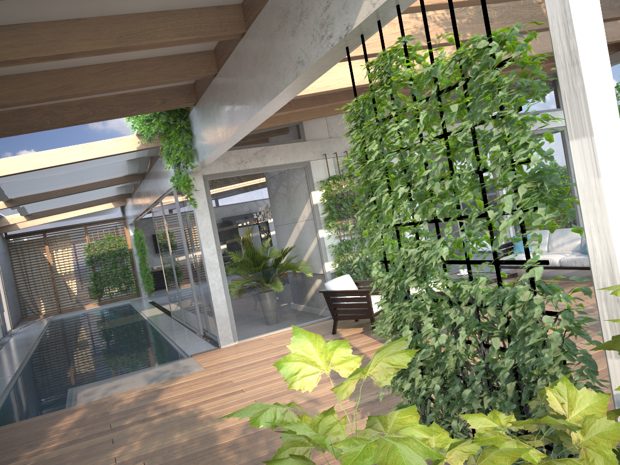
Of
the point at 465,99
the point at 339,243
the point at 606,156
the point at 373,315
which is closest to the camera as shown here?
the point at 606,156

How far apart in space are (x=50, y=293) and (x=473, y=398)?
66.4ft

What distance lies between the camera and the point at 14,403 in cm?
747

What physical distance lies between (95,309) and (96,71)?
50.8 ft

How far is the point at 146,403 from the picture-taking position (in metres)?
5.97

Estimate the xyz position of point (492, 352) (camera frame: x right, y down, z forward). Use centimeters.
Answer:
(84, 55, 246)

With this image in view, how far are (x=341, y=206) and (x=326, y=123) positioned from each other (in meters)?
1.46

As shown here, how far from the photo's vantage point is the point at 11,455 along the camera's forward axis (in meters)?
5.07

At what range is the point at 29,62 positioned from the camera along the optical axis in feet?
13.7

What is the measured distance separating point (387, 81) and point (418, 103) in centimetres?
32

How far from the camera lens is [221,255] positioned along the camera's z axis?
27.2 feet

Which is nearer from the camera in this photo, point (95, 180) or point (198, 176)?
point (198, 176)

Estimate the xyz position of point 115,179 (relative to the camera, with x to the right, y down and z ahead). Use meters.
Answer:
(-4.69, -1.28, 12.94)

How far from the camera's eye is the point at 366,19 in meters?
2.97

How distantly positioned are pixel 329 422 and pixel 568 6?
167 cm

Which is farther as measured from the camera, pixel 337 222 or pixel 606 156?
pixel 337 222

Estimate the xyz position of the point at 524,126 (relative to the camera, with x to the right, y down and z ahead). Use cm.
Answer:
(86, -42, 216)

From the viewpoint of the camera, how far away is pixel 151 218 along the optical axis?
74.2 feet

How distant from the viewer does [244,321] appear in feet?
27.6

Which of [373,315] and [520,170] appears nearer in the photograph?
[520,170]

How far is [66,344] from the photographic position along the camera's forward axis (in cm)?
1210

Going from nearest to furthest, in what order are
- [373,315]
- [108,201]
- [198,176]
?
[373,315] → [198,176] → [108,201]

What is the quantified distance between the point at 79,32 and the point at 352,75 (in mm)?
2332
